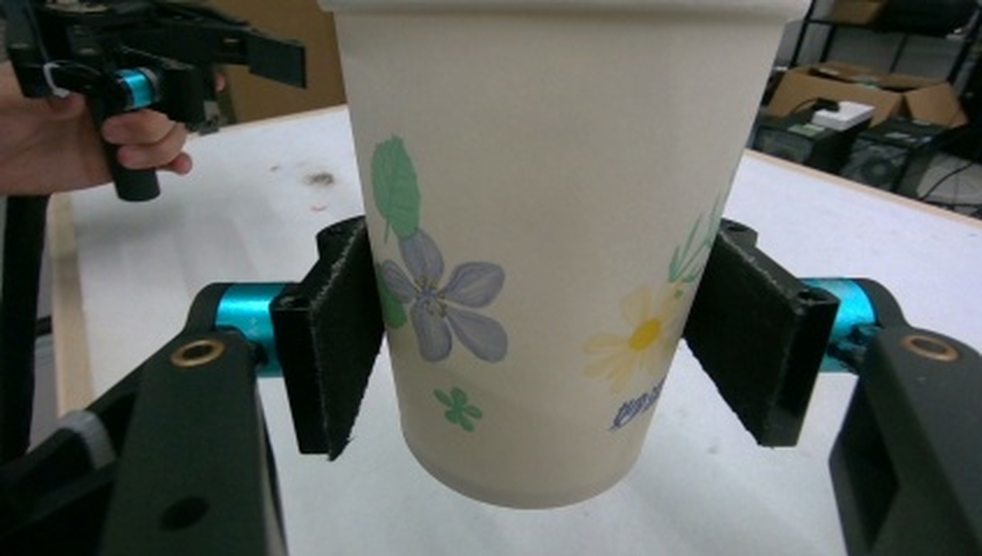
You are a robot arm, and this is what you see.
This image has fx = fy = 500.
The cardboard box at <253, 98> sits 1.629m from the camera.
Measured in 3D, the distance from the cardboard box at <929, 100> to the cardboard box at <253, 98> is 2.669m.
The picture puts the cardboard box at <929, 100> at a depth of 2.101m.
